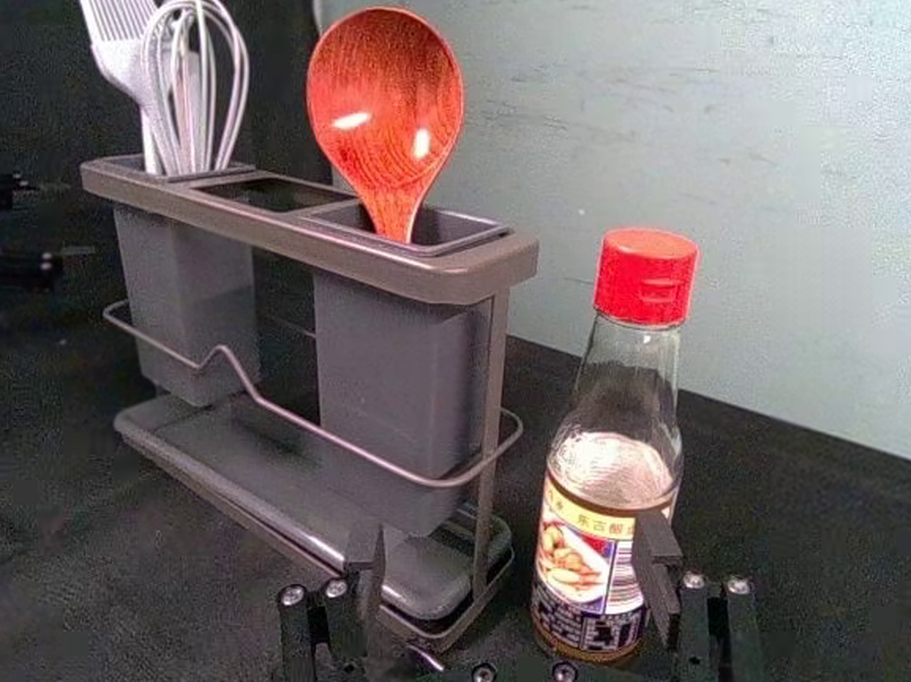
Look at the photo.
* **the spoon bowl measured width:** 6.1 centimeters
* **distance between the red-capped bottle seen at (616,445) and the spoon bowl seen at (384,89):** 15.9 centimeters
* **the red-capped bottle distance to camera:** 20.6 centimeters
